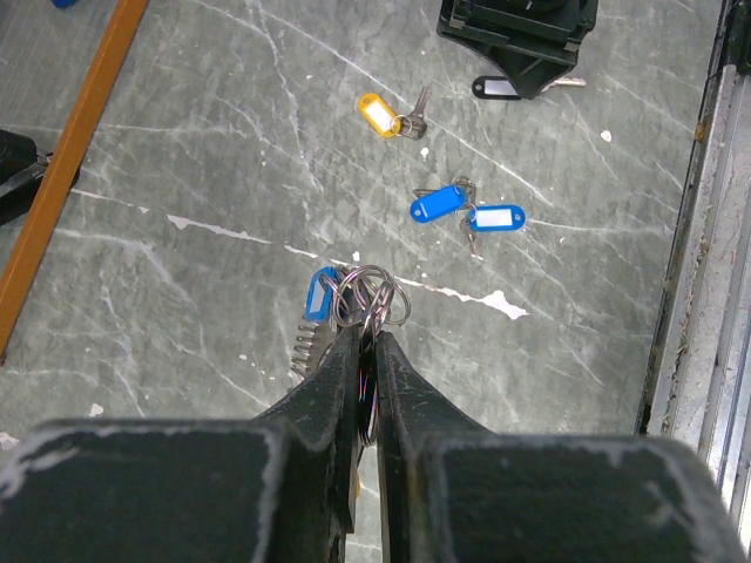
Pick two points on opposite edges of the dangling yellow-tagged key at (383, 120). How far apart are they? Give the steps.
Physical size ≈ 4.7 cm
Opposite edges: (363, 96), (395, 134)
Size in pixels = √((395 - 363)² + (134 - 96)²) = 50 px
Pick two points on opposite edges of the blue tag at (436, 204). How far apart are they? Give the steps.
Physical size ≈ 4.9 cm
Opposite edges: (411, 215), (464, 192)
Size in pixels = √((464 - 411)² + (215 - 192)²) = 58 px
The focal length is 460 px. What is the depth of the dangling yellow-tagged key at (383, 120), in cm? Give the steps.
Distance = focal length × physical size / size in pixels = 460 × 4.7 / 50 = 43.2 cm
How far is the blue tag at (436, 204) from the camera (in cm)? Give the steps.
Distance = focal length × physical size / size in pixels = 460 × 4.9 / 58 = 38.9 cm
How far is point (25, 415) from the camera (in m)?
0.394
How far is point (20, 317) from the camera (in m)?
0.408
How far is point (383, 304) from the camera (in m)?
0.153
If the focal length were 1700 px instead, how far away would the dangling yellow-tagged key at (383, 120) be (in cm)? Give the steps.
Distance = focal length × physical size / size in pixels = 1700 × 4.7 / 50 = 159.8 cm
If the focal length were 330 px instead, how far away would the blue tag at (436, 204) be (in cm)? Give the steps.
Distance = focal length × physical size / size in pixels = 330 × 4.9 / 58 = 27.9 cm
